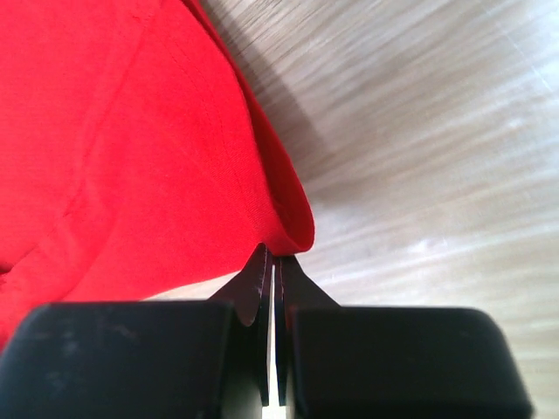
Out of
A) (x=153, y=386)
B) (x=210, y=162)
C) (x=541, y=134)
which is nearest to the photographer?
(x=153, y=386)

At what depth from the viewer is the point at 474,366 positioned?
0.031 metres

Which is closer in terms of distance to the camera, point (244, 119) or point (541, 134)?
point (541, 134)

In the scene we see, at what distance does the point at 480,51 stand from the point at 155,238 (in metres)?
0.193

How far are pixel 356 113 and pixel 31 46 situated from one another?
17.5 centimetres

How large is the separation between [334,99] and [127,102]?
0.351 ft

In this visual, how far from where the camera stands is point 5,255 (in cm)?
29.0

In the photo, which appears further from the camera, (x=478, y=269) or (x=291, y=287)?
(x=478, y=269)

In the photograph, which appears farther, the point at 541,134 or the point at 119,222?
the point at 119,222

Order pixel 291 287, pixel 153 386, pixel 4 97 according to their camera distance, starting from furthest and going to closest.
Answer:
pixel 4 97, pixel 291 287, pixel 153 386

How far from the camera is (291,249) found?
0.132m

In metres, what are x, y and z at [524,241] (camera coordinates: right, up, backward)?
(0.096, -0.013, -0.133)

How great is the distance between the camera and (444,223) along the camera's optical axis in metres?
0.143

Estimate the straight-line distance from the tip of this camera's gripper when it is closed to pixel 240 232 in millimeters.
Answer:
43

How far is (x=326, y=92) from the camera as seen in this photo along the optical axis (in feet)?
0.453

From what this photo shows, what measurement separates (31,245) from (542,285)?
1.112 feet

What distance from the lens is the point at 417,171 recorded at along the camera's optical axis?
0.451 ft

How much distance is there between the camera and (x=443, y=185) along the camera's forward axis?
13.6 centimetres

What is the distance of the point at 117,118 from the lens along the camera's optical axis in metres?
0.182

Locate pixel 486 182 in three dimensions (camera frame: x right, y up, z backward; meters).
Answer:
(0.078, 0.010, -0.128)

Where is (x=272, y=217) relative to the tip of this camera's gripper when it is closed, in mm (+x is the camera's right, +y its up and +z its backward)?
(-1, 14, 0)

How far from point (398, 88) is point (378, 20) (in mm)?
24

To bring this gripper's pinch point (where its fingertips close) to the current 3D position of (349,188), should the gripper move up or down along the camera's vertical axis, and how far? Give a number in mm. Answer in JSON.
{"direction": "up", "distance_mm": 27}

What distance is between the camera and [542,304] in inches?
5.57

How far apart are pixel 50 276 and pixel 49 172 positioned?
0.099m

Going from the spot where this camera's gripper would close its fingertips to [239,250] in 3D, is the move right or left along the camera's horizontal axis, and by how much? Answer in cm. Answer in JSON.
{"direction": "left", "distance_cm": 2.0}

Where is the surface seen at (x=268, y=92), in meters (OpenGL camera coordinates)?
(-0.005, 0.050, -0.148)
